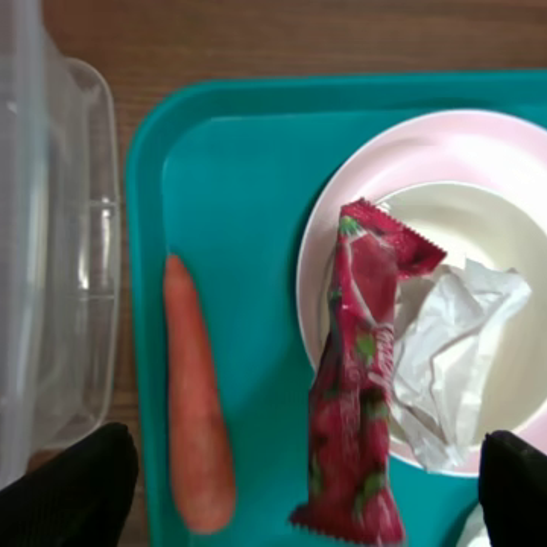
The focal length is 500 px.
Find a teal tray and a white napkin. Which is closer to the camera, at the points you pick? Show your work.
Teal tray: pixel (242, 145), depth ~ 26.0 cm
White napkin: pixel (455, 304), depth ~ 19.3 cm
Comparison: 19.3 < 26.0
Closer: white napkin
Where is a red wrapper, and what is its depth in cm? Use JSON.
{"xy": [385, 256], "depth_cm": 19.5}
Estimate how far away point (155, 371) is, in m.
0.24
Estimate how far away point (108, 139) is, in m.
0.25
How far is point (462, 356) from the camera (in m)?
0.20
